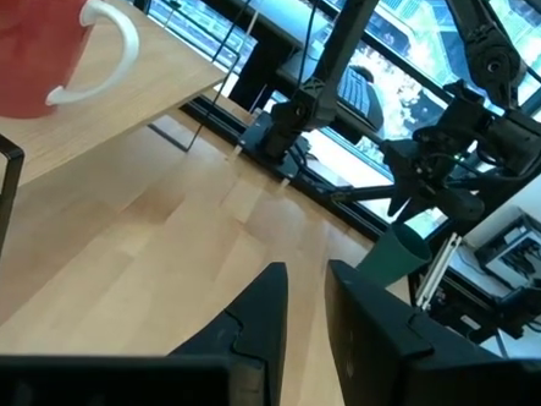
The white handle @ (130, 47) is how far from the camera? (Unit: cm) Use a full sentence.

The white handle @ (130, 47) has a depth from the camera of 25.2 centimeters.

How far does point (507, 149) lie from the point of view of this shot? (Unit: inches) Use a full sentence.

From the viewpoint of this photo, point (507, 149) is 20.6 inches away.

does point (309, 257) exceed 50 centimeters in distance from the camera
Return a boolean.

True

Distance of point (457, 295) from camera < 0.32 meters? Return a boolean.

False

